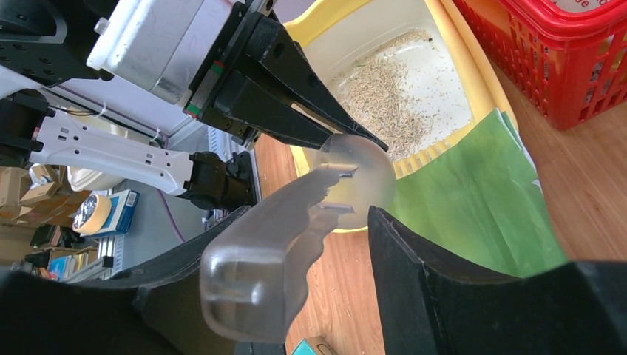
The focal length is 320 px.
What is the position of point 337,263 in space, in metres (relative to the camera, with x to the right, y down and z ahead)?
(0.042, 0.135, 0.488)

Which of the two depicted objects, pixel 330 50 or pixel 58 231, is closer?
pixel 330 50

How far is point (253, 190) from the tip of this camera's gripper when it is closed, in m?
0.492

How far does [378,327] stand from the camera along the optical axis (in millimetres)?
426

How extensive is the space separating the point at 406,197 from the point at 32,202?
294.8 cm

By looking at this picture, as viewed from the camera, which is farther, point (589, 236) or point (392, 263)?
point (589, 236)

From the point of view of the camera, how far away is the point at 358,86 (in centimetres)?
56.9

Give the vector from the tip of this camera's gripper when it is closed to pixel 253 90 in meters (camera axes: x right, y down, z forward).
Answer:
(-0.027, -0.060, 0.008)

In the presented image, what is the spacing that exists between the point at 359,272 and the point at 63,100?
74.5 cm

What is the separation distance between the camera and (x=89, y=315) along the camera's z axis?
46 millimetres

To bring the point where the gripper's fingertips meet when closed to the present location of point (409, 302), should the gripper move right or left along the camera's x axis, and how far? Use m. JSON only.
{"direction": "right", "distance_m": 0.027}

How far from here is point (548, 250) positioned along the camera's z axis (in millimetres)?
165

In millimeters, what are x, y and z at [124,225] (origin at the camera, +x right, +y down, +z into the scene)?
(-485, 129, 824)

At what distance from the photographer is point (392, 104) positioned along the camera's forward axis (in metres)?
0.518

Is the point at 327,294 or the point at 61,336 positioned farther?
the point at 327,294

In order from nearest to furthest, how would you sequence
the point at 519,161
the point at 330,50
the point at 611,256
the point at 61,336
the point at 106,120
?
1. the point at 61,336
2. the point at 519,161
3. the point at 611,256
4. the point at 330,50
5. the point at 106,120

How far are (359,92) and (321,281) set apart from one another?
32.8 centimetres

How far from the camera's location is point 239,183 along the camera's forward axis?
2.008 ft

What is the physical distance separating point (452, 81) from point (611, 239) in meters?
0.274

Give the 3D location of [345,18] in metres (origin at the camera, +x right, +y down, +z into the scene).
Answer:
(0.059, -0.264, 0.531)

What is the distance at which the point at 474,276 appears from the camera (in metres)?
0.068

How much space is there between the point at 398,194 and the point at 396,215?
16 mm

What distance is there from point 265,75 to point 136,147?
1.215ft

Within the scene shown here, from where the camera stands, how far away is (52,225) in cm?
262.9

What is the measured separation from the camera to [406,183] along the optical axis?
239 mm

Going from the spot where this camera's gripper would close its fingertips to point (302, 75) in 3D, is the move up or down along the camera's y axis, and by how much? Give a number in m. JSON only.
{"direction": "up", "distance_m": 0.073}

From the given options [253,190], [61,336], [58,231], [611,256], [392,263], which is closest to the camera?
[61,336]
